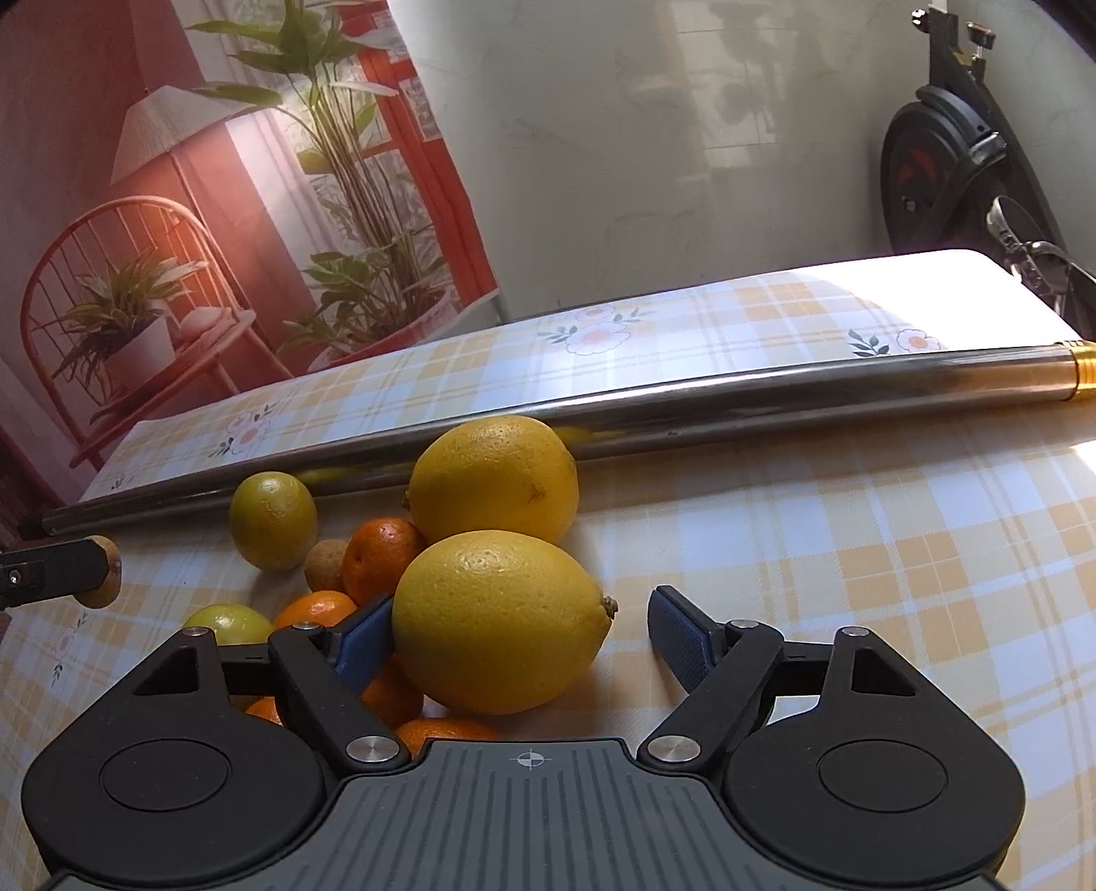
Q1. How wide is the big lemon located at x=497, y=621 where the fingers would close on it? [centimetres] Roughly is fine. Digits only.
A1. 6

